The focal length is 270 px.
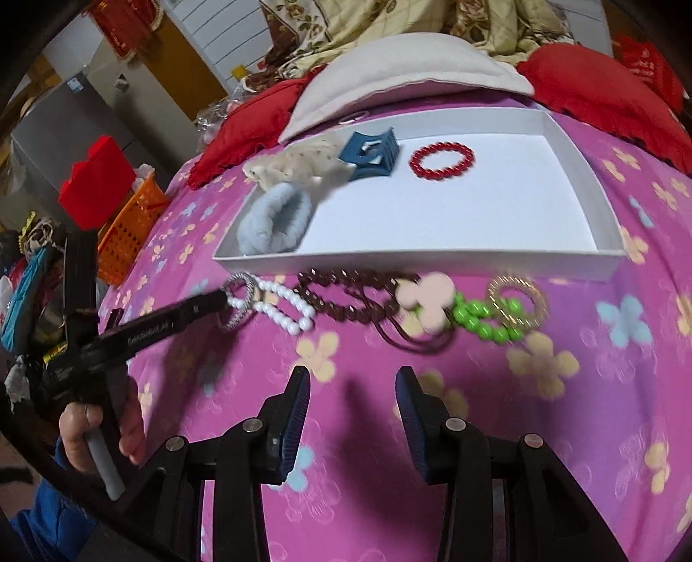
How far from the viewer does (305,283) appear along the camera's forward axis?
208mm

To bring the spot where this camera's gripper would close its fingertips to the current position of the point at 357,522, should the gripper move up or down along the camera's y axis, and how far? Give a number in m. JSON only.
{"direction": "down", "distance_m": 0.083}

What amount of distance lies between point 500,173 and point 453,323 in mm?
154

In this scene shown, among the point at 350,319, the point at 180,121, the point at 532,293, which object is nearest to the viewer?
the point at 532,293

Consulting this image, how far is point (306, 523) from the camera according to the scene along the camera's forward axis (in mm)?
120

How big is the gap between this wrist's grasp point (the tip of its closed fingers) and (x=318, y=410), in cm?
4.4

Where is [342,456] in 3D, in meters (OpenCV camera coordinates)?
(-0.003, 0.086, 0.136)

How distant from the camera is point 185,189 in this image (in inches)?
22.03

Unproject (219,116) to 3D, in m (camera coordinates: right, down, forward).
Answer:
(-0.474, -0.700, 0.713)

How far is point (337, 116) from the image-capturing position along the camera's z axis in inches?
14.14

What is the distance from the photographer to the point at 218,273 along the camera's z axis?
0.280m

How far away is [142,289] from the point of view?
15.15 inches

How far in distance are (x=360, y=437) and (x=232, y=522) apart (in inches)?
4.21

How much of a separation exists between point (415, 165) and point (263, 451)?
24.9 cm

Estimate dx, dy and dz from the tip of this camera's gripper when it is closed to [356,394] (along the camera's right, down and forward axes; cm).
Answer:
(0.3, 1.6, 2.3)

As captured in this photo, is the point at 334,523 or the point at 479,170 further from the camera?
the point at 479,170

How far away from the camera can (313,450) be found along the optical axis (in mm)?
144

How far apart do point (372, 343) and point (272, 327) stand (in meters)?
0.085

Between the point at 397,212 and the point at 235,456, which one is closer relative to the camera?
the point at 235,456

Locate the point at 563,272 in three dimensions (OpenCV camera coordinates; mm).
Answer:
(131, -21, 122)

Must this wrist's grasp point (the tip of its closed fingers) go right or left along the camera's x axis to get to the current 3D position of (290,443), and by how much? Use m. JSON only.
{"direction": "left", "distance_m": 0.020}

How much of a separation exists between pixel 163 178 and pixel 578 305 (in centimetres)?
172.3

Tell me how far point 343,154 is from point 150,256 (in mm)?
466

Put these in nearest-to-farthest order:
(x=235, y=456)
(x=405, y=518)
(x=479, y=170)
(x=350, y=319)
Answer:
1. (x=235, y=456)
2. (x=405, y=518)
3. (x=350, y=319)
4. (x=479, y=170)

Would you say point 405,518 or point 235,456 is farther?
point 405,518

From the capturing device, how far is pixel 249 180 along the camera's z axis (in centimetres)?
38.7

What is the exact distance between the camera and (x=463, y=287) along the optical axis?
0.158 metres
